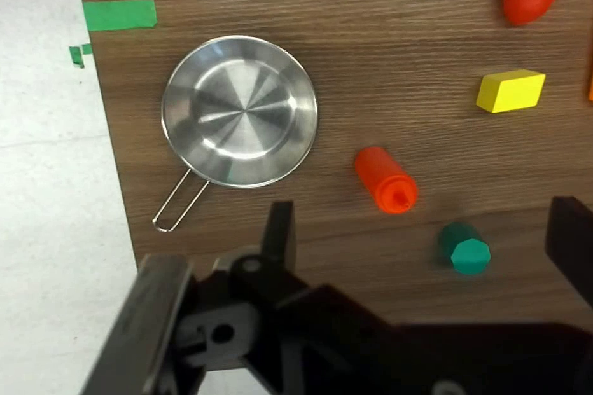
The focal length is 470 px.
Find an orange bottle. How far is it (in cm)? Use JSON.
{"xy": [389, 184], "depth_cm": 38.9}
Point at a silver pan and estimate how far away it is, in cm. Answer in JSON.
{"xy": [239, 101], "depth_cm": 43.3}
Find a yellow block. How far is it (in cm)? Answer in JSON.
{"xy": [510, 88], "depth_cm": 42.0}
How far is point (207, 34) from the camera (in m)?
0.419
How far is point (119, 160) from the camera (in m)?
0.445
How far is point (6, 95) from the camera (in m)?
1.118
